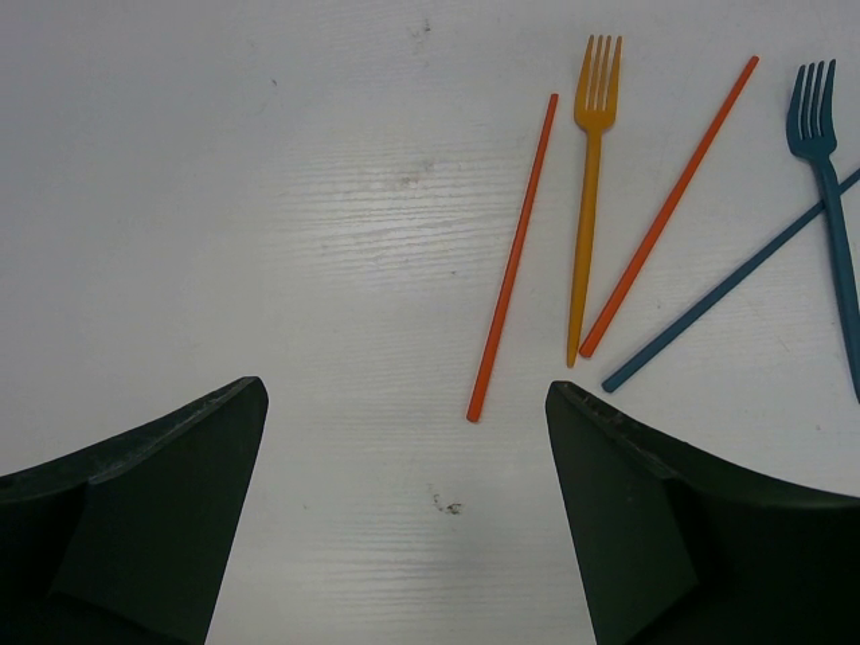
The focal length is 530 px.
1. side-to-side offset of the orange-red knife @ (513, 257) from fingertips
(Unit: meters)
Probably 0.054 m to the right.
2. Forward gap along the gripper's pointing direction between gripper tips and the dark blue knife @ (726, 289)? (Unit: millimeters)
The dark blue knife @ (726, 289): 112 mm.
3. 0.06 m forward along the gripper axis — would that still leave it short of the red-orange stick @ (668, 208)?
yes
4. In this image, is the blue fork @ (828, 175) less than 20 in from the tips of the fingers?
yes
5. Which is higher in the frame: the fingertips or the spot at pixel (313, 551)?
In the frame, the fingertips appear higher than the spot at pixel (313, 551).
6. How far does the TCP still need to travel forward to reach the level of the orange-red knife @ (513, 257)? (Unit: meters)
Around 0.134 m forward.
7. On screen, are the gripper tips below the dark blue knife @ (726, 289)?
Yes.
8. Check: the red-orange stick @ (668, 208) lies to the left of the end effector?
no
